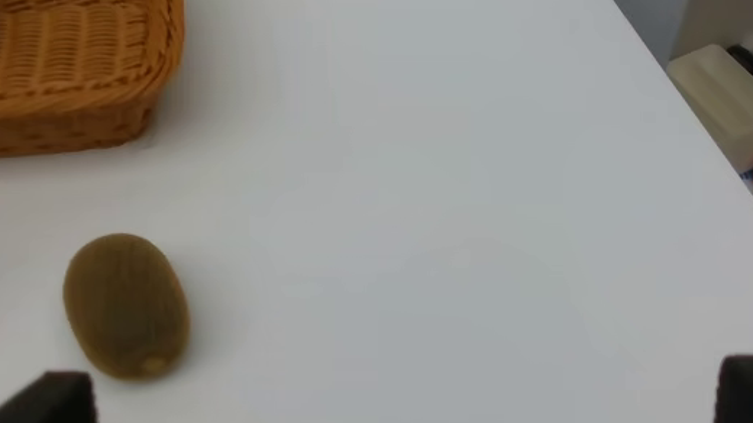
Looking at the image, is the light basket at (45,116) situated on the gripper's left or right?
left

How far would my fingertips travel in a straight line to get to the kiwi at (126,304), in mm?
about 298 mm

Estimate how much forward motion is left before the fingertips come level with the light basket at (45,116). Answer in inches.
about 14.2 in

